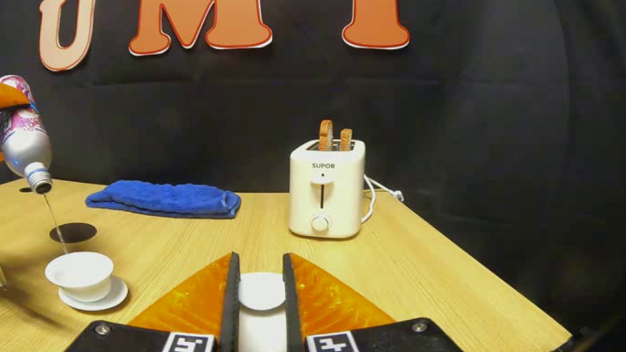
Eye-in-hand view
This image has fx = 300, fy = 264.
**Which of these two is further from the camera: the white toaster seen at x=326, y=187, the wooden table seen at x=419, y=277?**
The white toaster is the more distant one.

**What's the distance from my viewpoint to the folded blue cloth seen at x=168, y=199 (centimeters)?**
Approximately 60.7 centimeters.

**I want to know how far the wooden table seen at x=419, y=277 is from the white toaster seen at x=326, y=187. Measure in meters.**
They're about 0.216 meters apart.

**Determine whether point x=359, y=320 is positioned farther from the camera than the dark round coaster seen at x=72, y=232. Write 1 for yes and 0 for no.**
0

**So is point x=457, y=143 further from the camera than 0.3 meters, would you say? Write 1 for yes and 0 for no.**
1

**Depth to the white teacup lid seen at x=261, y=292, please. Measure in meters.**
Approximately 0.125 meters.

